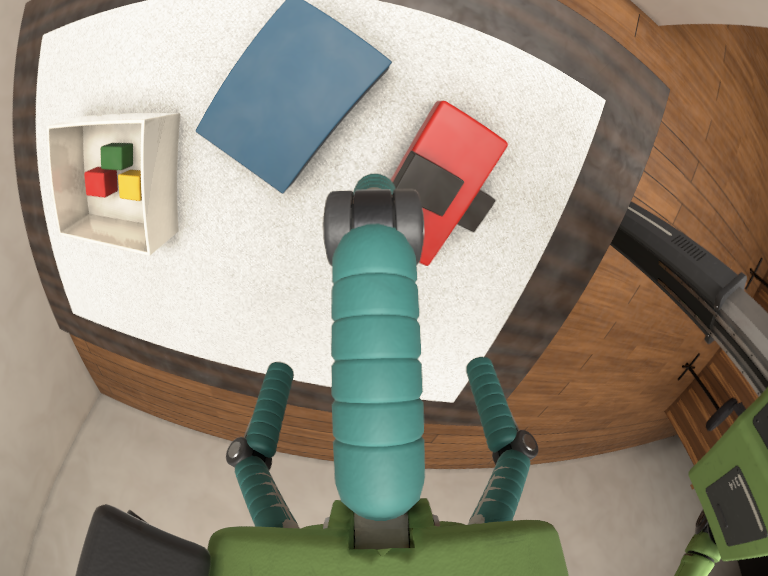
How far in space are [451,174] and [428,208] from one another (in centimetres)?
4.6

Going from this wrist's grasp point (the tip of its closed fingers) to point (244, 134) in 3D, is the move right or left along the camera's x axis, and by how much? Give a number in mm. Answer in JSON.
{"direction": "left", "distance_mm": 143}

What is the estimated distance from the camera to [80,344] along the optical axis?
156.7 centimetres

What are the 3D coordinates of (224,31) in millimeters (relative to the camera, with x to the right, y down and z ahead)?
(-184, -296, 231)

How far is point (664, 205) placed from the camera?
3.594 ft

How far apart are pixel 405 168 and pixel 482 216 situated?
11.5cm

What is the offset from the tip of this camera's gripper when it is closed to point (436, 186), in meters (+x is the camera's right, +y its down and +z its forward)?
(0.059, -0.124, 0.181)

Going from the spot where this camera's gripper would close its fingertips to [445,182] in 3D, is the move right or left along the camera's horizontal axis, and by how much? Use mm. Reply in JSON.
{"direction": "right", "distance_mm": 69}

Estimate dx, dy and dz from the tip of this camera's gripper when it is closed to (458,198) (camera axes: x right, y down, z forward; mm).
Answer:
(86, -116, 195)

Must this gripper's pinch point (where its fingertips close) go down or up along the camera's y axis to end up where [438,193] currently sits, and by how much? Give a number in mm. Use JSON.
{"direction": "up", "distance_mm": 118}

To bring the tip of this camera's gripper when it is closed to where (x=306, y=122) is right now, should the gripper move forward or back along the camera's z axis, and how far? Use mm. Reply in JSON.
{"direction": "forward", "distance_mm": 136}

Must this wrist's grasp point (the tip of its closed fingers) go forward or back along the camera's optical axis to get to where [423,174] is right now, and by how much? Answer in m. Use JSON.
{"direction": "forward", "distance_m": 0.170}

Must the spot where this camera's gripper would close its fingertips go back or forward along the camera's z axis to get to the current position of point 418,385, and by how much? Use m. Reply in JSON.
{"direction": "back", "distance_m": 0.090}

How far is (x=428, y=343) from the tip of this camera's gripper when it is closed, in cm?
37.8

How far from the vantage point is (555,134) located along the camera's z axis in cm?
31.1

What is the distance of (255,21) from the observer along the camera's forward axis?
0.23 metres

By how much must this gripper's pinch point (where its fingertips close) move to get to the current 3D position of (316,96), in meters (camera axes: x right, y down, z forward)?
(-0.063, -0.202, 0.122)

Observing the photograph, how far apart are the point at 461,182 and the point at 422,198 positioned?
48 millimetres

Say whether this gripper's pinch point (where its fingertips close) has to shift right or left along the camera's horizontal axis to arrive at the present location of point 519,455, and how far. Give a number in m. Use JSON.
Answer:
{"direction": "right", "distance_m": 0.055}

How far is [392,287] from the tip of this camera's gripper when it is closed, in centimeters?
9.1
